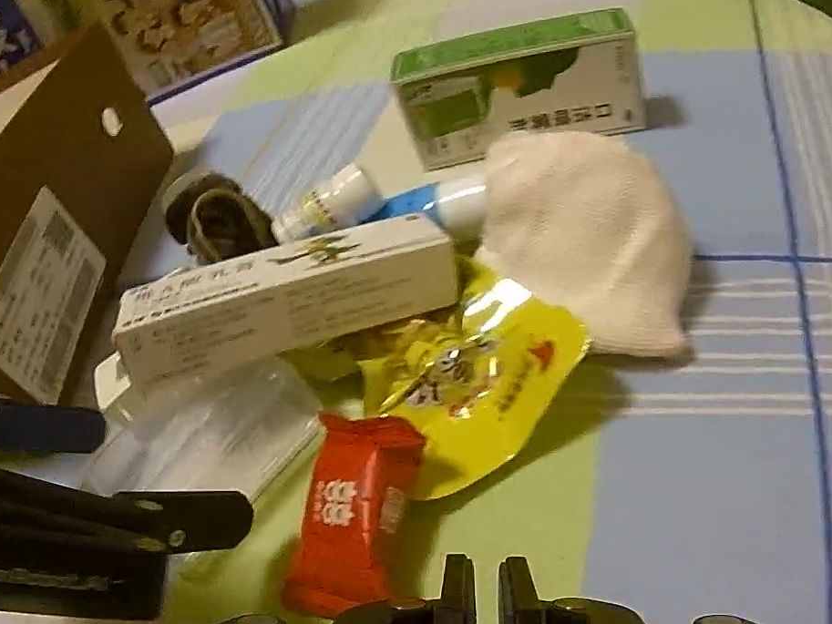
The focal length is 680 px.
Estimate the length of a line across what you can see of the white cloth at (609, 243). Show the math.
Physical size ≈ 7.9 cm
Edges: (482, 234), (691, 249)
Size in pixels = √((691 - 482)² + (249 - 234)²) = 210 px
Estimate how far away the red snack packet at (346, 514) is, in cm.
21.7
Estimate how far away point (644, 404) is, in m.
0.228
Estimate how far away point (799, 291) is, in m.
0.239
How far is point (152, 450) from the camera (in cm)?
27.1
